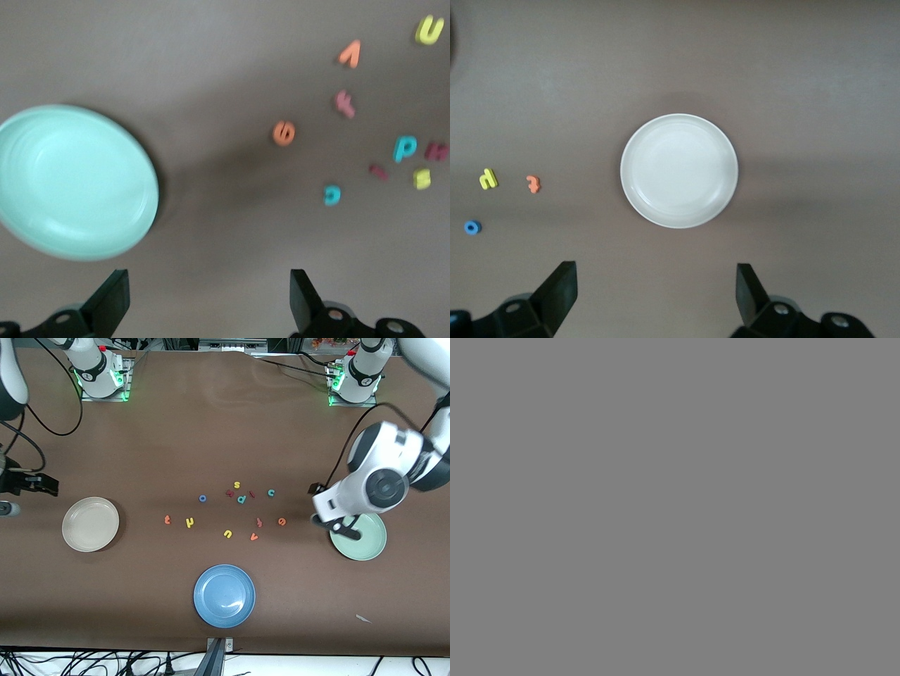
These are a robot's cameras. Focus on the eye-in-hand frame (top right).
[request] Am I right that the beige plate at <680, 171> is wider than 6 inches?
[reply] Yes.
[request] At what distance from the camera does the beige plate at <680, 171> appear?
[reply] Roughly 480 millimeters.
